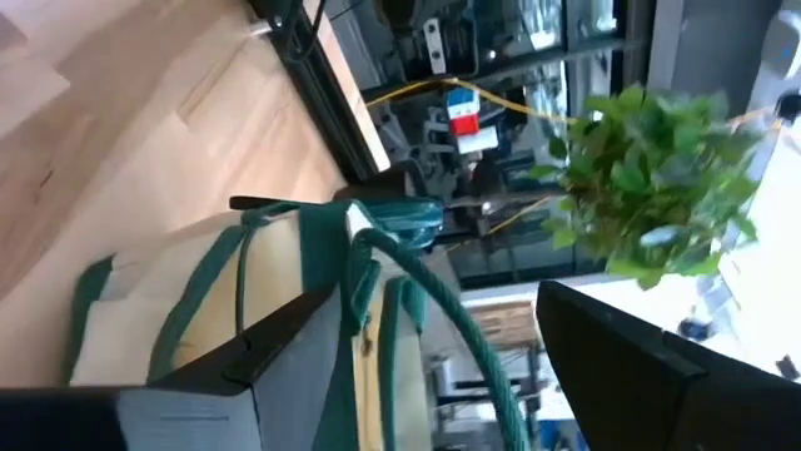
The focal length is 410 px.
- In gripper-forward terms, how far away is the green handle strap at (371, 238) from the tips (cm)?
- Only counting the approach direction, the green handle strap at (371, 238) is forward of the fingertip plane by 4.2 centimeters.
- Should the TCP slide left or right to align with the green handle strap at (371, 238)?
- Relative to my fingers, the green handle strap at (371, 238) is on my left.
